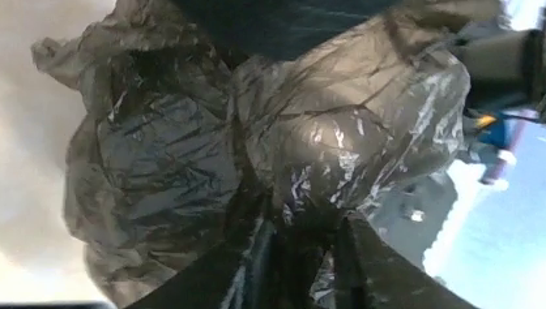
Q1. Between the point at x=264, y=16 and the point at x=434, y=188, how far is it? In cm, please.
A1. Somewhere around 34.6 cm.

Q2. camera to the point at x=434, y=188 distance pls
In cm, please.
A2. 42.7 cm from the camera.

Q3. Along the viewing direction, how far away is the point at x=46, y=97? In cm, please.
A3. Around 24.2 cm.

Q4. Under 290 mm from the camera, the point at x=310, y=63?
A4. Yes.

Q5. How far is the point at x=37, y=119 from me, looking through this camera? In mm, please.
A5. Approximately 240 mm.

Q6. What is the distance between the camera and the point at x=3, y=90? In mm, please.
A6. About 231 mm from the camera.

